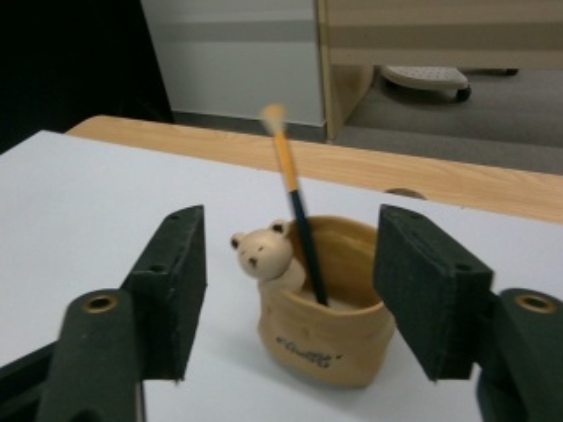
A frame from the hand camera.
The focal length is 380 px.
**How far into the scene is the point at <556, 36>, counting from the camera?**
About 44.0 in.

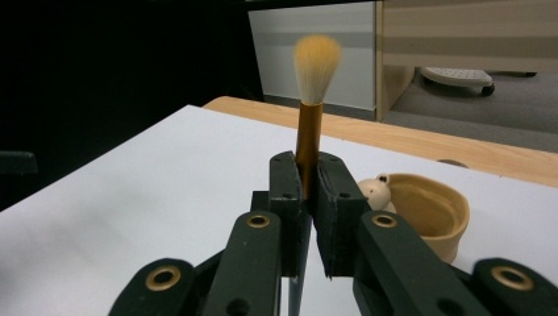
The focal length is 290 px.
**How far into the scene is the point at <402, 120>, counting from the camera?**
About 62.0 in.

